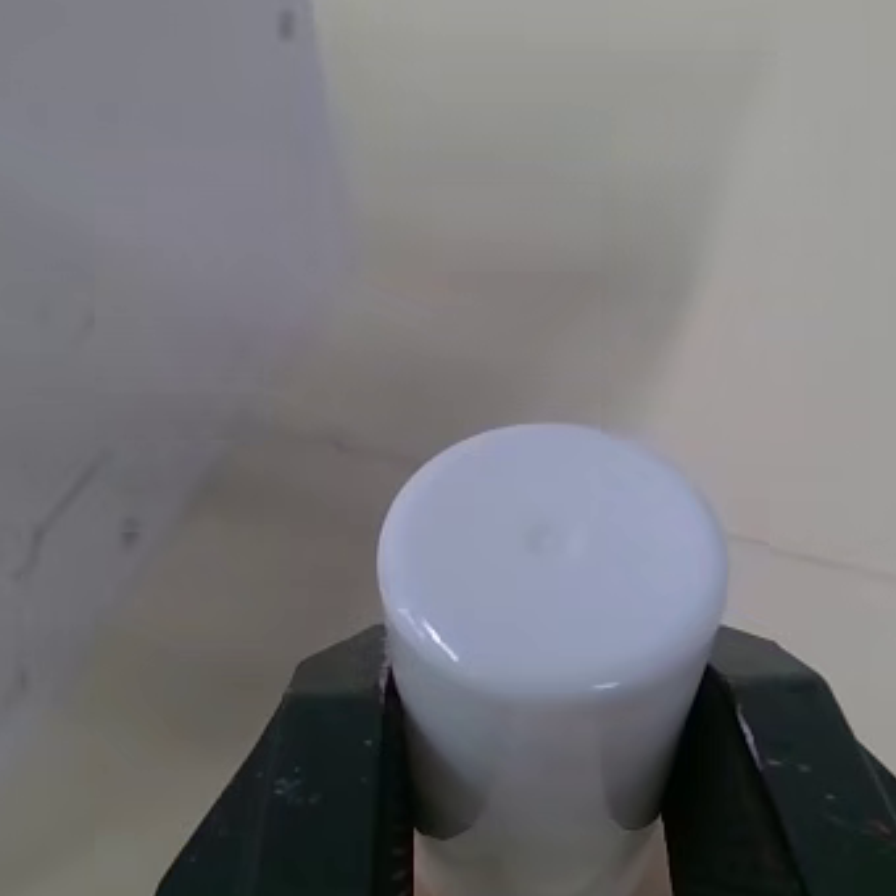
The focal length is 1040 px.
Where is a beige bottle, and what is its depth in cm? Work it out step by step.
Pixel: (549, 581)
Opposite edges: (396, 683), (697, 683)
Size in the image = 697 - 396 = 301 px
Real size: about 2.2 cm
Distance from the camera = focal length * real size / size in the image = 1040 * 2.2 / 301 = 7.6 cm
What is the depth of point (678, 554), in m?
0.076
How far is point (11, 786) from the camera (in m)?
0.180
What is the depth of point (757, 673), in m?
0.079
